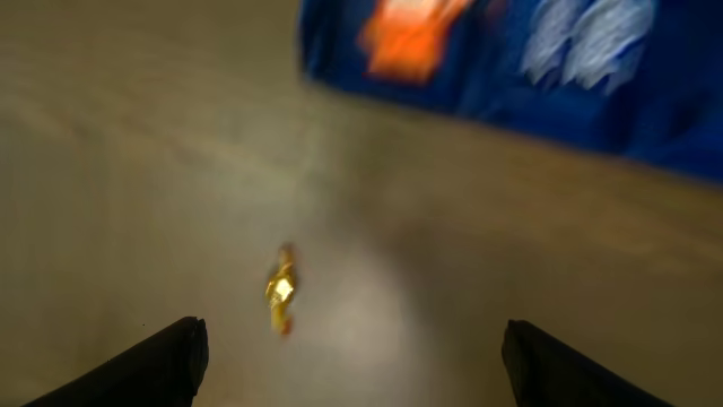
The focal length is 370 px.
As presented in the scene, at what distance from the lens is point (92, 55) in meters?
0.24

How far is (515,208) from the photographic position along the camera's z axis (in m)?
0.25

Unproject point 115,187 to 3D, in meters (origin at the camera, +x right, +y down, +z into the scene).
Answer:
(-0.165, -0.014, 0.249)

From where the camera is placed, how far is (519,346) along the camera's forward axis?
0.09m

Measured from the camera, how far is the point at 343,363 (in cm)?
26.1

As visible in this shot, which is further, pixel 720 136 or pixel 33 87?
pixel 33 87

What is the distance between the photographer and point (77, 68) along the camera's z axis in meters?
0.24

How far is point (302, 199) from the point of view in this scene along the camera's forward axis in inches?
9.86

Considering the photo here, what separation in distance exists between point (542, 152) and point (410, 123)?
0.09 m

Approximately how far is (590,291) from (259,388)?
0.24m

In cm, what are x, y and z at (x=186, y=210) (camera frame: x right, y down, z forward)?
(-11.7, 0.3, 25.0)

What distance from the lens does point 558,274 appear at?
256mm

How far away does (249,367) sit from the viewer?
0.26 metres

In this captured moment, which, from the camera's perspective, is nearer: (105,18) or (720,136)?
(720,136)

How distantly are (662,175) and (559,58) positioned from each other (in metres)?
0.12

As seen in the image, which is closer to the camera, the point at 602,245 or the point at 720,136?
the point at 720,136

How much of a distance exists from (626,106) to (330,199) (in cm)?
18.7
